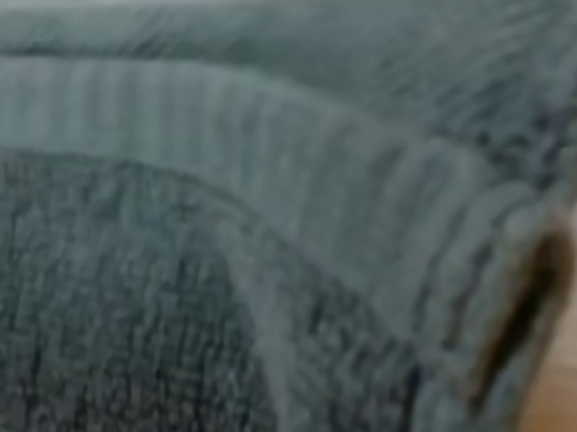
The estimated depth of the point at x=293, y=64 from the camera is 16.0 cm.
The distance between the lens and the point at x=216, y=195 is 16.4 cm.
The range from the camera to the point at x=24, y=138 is 17.9 cm.
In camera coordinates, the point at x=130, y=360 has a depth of 17.6 cm.
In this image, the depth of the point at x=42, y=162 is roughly 17.8 cm.
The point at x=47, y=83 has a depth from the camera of 17.7 cm.
